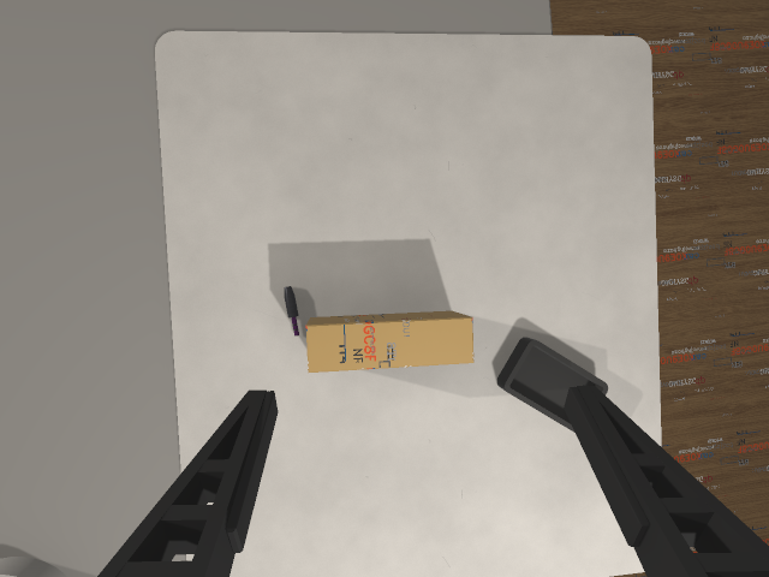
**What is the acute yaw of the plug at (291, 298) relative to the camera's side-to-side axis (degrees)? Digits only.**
80

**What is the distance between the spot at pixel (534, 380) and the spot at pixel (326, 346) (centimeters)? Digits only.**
17

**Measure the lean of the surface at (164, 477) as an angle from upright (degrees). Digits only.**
90

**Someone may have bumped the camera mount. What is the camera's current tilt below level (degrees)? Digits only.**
83

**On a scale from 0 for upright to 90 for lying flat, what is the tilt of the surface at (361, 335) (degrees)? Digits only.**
90

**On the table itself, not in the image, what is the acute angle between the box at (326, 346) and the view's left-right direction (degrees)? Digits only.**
2

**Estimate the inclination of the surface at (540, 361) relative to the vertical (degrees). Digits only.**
89

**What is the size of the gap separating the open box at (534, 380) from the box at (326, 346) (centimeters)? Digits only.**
4

